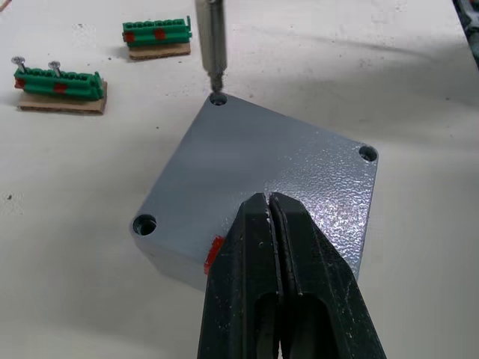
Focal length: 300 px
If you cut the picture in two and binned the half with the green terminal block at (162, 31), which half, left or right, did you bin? Left.
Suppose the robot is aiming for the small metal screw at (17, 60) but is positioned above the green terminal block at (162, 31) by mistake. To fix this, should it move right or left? Left.
